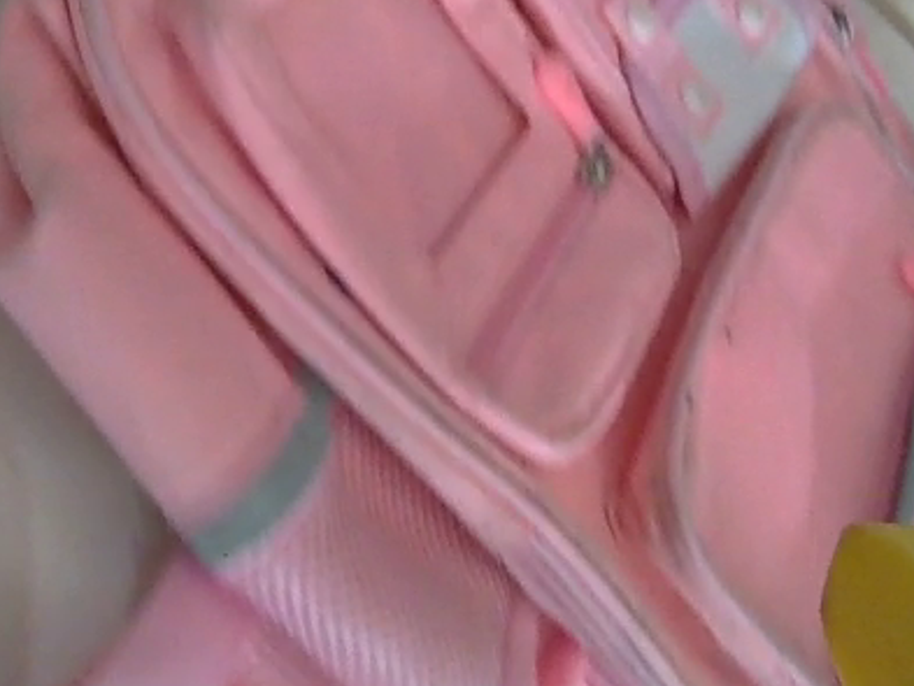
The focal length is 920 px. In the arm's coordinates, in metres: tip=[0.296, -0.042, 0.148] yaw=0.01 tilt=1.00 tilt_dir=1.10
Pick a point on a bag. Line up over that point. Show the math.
Bag: at (536, 261)
Where the gripper would land: (10, 597)
Error right in the image ≈ 0.115 m
Error up in the image ≈ 0.084 m
Image right, in the arm's axes = (cos(yaw), sin(yaw)) = (cos(0.01), sin(0.01)) = (1.000, 0.010)
Image up, in the arm's axes = (-sin(yaw), cos(yaw)) = (-0.010, 1.000)
Move = error right × image right + error up × image up = 0.115 × (1.000, 0.010) + 0.084 × (-0.010, 1.000) = (0.114, 0.085) m
New position = tip + move = (0.296, -0.042) + (0.114, 0.085) = (0.410, 0.043) m
Distance to move = √(0.114² + 0.085²) = 0.142 m
Already lined up (within 0.02 m)? 0.142 ≥ 0.02, so no
